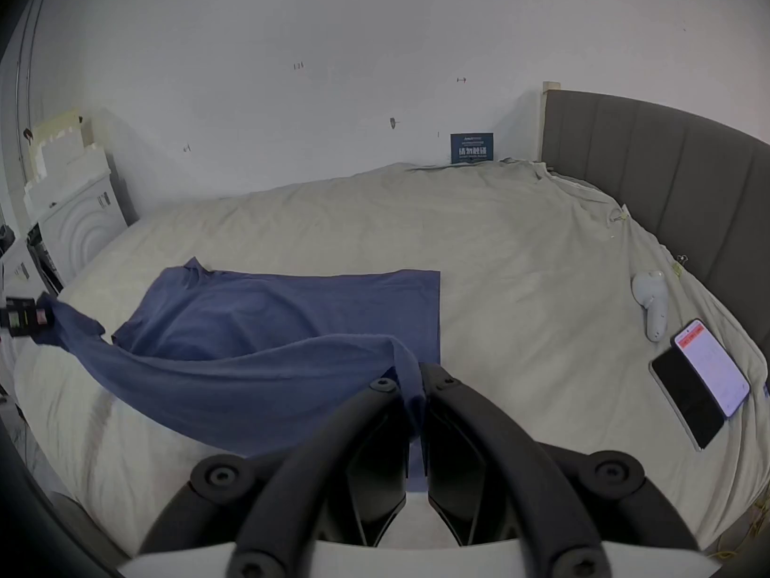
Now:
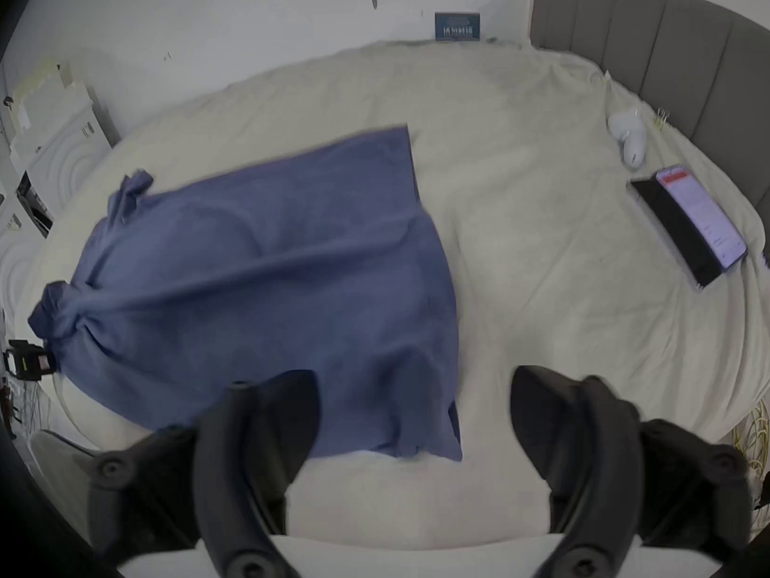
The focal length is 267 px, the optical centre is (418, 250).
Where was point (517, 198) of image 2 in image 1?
[558, 413]
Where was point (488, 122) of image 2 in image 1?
[527, 315]
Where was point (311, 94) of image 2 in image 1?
[341, 252]
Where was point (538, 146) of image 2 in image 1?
[574, 342]
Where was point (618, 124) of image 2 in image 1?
[643, 287]
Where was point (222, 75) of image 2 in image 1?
[241, 180]
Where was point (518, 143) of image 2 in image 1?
[556, 343]
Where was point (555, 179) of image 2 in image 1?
[589, 382]
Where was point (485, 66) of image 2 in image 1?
[511, 217]
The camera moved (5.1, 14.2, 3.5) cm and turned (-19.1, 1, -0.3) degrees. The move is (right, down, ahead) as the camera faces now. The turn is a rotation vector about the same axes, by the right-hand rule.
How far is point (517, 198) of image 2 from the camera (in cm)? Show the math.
Match in image 1: (558, 413)
Lens distortion: too large to triangulate
Depth by eye ≈ 24.4 cm
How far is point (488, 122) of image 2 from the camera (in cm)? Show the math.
Match in image 1: (527, 315)
Lens distortion: too large to triangulate
Depth by eye ≈ 32.1 cm
